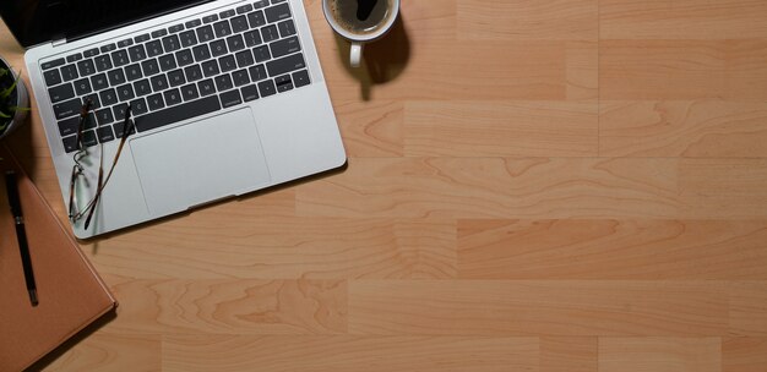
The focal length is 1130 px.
Can you estimate how long the spacebar key at (x=178, y=113) is (centimeters)?
Answer: 9
Quick one: depth of the laptop trackpad at (x=200, y=162) (centimeters)?
Answer: 121
How long is the eyeglasses at (x=80, y=168), as best you can tell (centimeters)?
Answer: 14
Depth of the eyeglasses at (x=80, y=168) from the viewer (centimeters)?
Answer: 122
